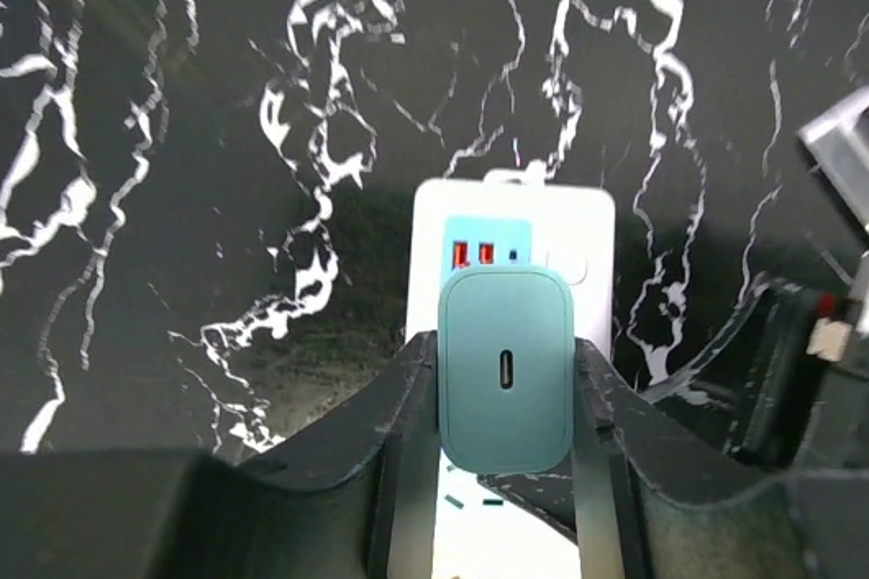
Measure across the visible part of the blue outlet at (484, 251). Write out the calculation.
Real size ≈ 3.4 cm
Endpoints: (443, 251), (530, 251)
Size in the image = 530 − 443 = 87 px
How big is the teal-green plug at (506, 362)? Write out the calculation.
Real size ≈ 4.2 cm
Endpoints: (506, 266), (506, 473)
Size in the image = 473 − 266 = 207 px
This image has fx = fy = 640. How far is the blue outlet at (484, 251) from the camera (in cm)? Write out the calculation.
Depth = focal length × real size ÷ size in the image = 640 × 3.4 ÷ 87 = 25.0 cm
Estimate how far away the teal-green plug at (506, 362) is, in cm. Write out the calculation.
Depth = focal length × real size ÷ size in the image = 640 × 4.2 ÷ 207 = 13.0 cm
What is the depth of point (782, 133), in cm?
29.1
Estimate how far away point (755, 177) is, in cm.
28.7
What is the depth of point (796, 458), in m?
0.159
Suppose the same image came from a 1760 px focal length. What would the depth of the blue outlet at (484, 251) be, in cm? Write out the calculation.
Depth = focal length × real size ÷ size in the image = 1760 × 3.4 ÷ 87 = 68.8 cm
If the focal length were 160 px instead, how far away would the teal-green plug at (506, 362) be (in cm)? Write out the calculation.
Depth = focal length × real size ÷ size in the image = 160 × 4.2 ÷ 207 = 3.2 cm
